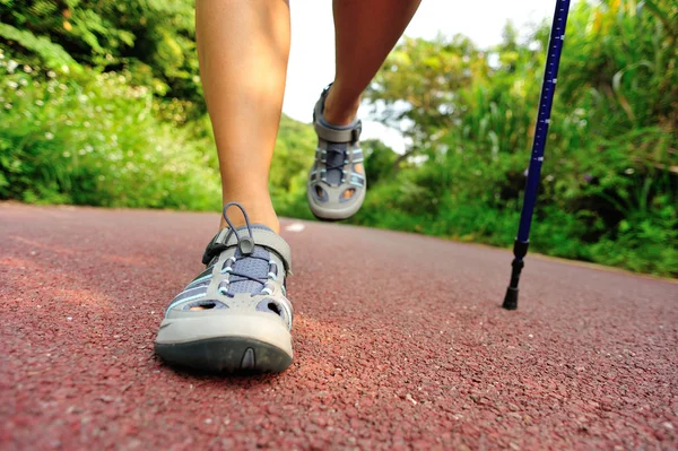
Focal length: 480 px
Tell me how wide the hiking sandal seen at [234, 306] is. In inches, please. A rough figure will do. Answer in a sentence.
For the hiking sandal seen at [234, 306], the width is 4 inches.
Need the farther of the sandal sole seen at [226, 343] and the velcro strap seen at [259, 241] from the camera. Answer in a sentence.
Comparing the velcro strap seen at [259, 241] and the sandal sole seen at [226, 343], the more distant object is the velcro strap.
